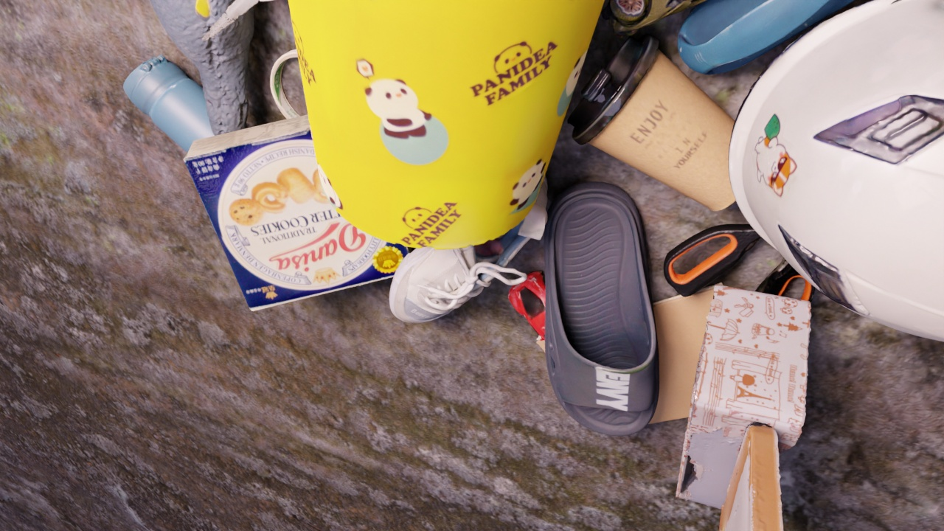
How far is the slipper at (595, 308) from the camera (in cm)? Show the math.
Edge pixels: (601, 181), (601, 433)
Physical size across the view ≈ 23.3 cm
Size in pixels = 433 - 181 = 252 px
Focal length ≈ 680 px
Depth = focal length · physical size / size in pixels = 680 · 23.3 / 252 = 62.9 cm
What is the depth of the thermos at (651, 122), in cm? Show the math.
Edge pixels: (569, 114), (734, 199)
Physical size across the view ≈ 14.1 cm
Size in pixels = √((734 - 569)² + (199 - 114)²) = 186 px
Depth = focal length · physical size / size in pixels = 680 · 14.1 / 186 = 51.5 cm
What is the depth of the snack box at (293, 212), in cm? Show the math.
Edge pixels: (260, 125), (332, 291)
Physical size across the view ≈ 18.3 cm
Size in pixels = √((332 - 260)² + (291 - 125)²) = 181 px
Depth = focal length · physical size / size in pixels = 680 · 18.3 / 181 = 68.8 cm
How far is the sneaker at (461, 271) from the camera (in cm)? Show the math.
Edge pixels: (389, 305), (545, 223)
Physical size across the view ≈ 17.1 cm
Size in pixels = √((545 - 389)² + (305 - 223)²) = 176 px
Depth = focal length · physical size / size in pixels = 680 · 17.1 / 176 = 66.1 cm
